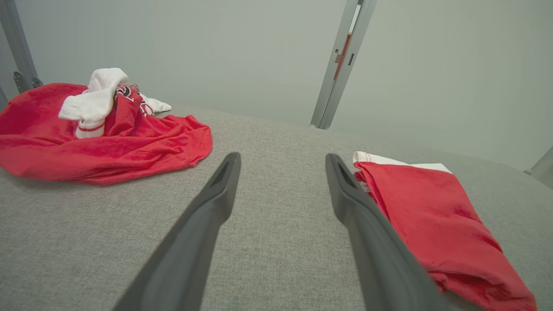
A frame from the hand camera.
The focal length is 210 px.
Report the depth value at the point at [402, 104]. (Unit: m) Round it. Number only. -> 0.73
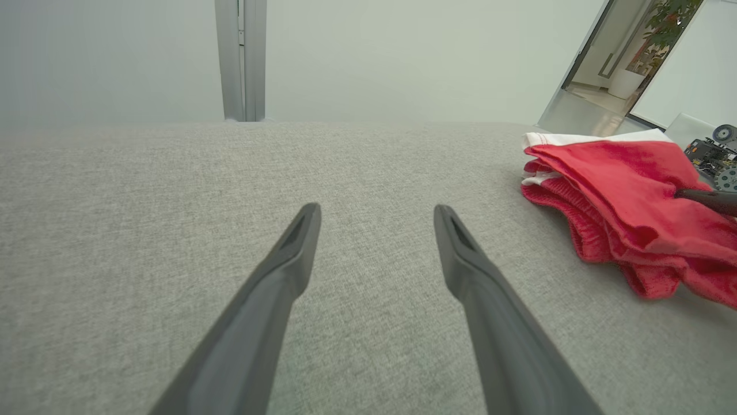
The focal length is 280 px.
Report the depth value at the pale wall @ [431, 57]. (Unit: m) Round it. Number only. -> 0.67
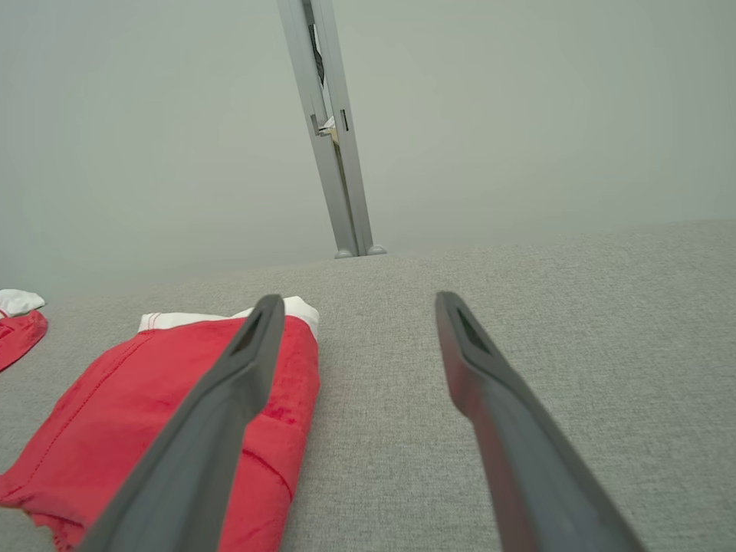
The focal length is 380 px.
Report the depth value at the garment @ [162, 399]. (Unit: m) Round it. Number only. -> 0.22
